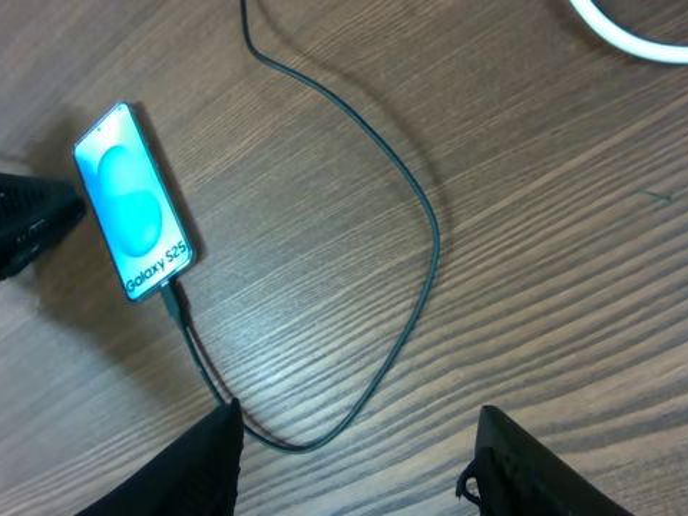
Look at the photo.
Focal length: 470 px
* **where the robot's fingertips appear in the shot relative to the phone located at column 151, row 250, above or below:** Below
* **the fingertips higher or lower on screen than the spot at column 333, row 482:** Higher
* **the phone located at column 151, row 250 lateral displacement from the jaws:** Left by 6 inches
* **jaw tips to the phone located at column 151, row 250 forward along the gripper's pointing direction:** 9 inches
